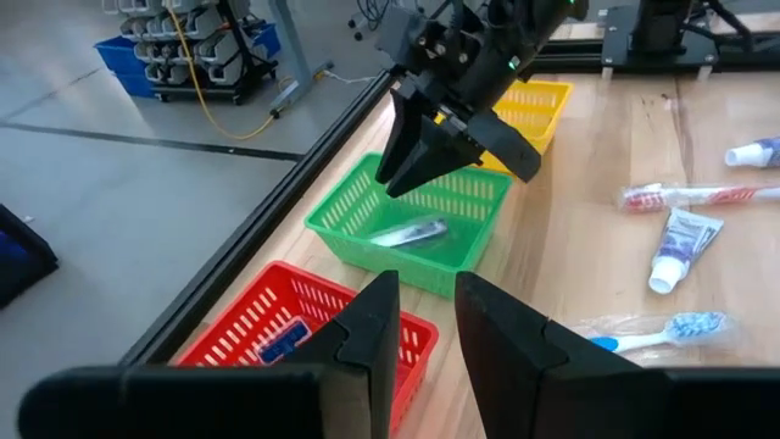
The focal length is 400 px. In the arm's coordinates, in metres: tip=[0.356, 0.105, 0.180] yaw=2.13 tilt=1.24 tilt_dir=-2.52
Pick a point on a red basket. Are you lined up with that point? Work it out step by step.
Red basket: pixel (262, 331)
Where the gripper would land if lowered straight down: below the picture
Gap right in the picture ≈ -0.145 m
Gap up in the picture ≈ 0.114 m
Picture right, in the arm's axes = (cos(yaw), sin(yaw)) = (cos(2.13), sin(2.13)) = (-0.531, 0.848)
Picture up, in the arm's axes = (-sin(yaw), cos(yaw)) = (-0.848, -0.531)
Move = gap right × picture right + gap up × picture up = -0.145 × (-0.531, 0.848) + 0.114 × (-0.848, -0.531) = (-0.020, -0.183) m
Target = tip + move = (0.356, 0.105) + (-0.020, -0.183) = (0.336, -0.078) m
Distance to move = √((-0.020)² + (-0.183)²) = 0.184 m
Lined up (within 0.02 m)? 0.184 ≥ 0.02, so no
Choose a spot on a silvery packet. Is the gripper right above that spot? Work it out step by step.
Silvery packet: pixel (408, 232)
Where the gripper would land if lowered straight down: below the picture
Gap right in the picture ≈ -0.026 m
Gap up in the picture ≈ 0.212 m
Picture right, in the arm's axes = (cos(yaw), sin(yaw)) = (cos(2.13), sin(2.13)) = (-0.531, 0.848)
Picture up, in the arm's axes = (-sin(yaw), cos(yaw)) = (-0.848, -0.531)
Move = gap right × picture right + gap up × picture up = -0.026 × (-0.531, 0.848) + 0.212 × (-0.848, -0.531) = (-0.166, -0.135) m
Target = tip + move = (0.356, 0.105) + (-0.166, -0.135) = (0.190, -0.030) m
Distance to move = √((-0.166)² + (-0.135)²) = 0.214 m
Lined up (within 0.02 m)? 0.214 ≥ 0.02, so no
